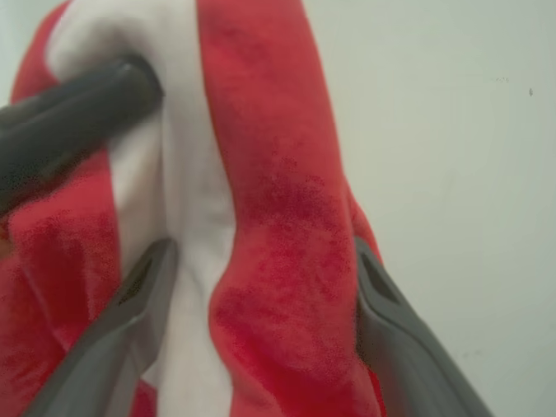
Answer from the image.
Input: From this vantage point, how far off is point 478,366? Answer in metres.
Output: Around 0.589 metres.
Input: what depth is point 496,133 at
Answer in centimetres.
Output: The depth is 50.4 centimetres.
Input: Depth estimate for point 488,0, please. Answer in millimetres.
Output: 474 millimetres.
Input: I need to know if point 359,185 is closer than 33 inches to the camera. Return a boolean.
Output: true
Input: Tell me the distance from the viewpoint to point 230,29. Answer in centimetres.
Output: 9.2 centimetres, roughly.
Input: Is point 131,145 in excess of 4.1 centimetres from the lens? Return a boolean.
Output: true
